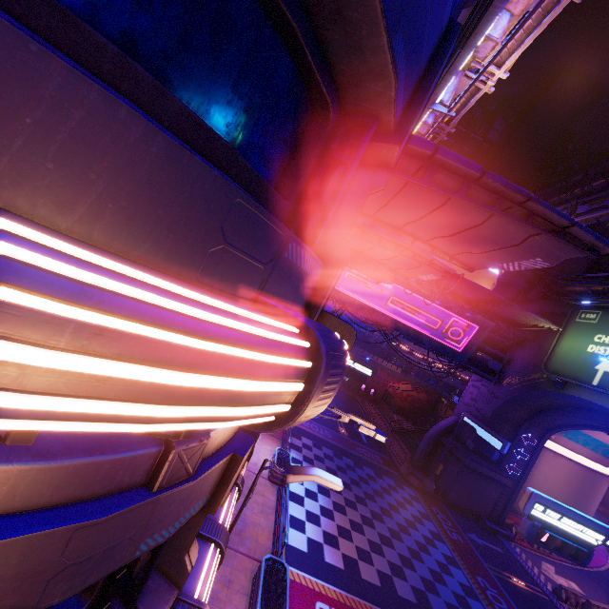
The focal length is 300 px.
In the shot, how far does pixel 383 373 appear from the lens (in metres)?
48.7

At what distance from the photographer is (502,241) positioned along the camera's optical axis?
21.3 feet

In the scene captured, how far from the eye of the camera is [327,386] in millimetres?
2182

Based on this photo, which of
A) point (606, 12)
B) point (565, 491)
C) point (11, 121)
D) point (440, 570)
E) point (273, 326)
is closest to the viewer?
point (11, 121)

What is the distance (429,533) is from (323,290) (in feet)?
76.6

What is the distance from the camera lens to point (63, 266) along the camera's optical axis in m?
0.98

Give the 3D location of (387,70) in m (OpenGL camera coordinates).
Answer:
(0.73, 2.03, -2.65)

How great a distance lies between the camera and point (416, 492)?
24531mm

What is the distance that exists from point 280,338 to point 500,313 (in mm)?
27238

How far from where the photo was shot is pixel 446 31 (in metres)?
3.41

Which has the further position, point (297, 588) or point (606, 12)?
point (606, 12)

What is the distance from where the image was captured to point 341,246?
396cm

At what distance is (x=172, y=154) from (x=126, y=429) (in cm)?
133

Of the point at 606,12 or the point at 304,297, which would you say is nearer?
the point at 304,297

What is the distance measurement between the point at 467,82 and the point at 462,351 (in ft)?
62.2

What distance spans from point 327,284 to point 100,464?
2520 mm

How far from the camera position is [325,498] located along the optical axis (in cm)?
1783

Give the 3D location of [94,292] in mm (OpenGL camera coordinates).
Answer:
(-717, 41, -1041)

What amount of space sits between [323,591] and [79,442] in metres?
14.4

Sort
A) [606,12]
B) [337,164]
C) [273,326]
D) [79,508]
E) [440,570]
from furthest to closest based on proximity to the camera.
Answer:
1. [606,12]
2. [440,570]
3. [337,164]
4. [79,508]
5. [273,326]

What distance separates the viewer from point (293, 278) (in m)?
2.71

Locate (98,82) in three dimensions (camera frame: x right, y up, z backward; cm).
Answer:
(-90, 97, -133)

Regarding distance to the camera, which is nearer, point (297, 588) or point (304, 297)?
point (304, 297)
